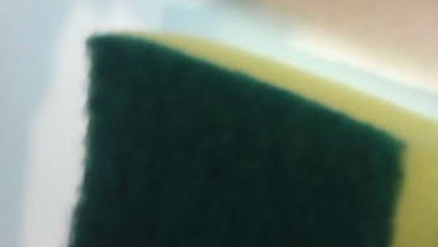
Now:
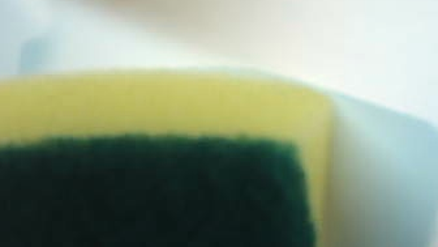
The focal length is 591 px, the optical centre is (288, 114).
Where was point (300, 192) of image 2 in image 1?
moved
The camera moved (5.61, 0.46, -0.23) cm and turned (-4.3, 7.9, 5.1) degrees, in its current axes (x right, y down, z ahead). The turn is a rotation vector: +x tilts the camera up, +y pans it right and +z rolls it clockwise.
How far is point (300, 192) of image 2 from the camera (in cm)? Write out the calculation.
Same point in image 1: it moved, so can't triangulate
Depth: about 9.0 cm
